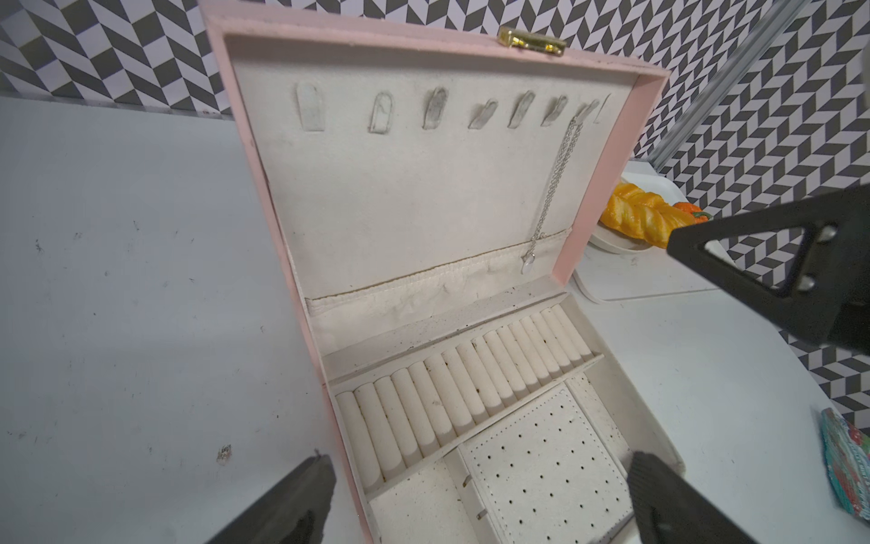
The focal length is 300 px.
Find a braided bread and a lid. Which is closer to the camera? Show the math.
Braided bread: at (639, 214), depth ≈ 46.9 cm
Lid: at (391, 197), depth ≈ 17.3 cm
Depths: 17.3 < 46.9
Closer: lid
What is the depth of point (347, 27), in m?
0.105
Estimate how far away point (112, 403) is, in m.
0.221
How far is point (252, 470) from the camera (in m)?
0.225
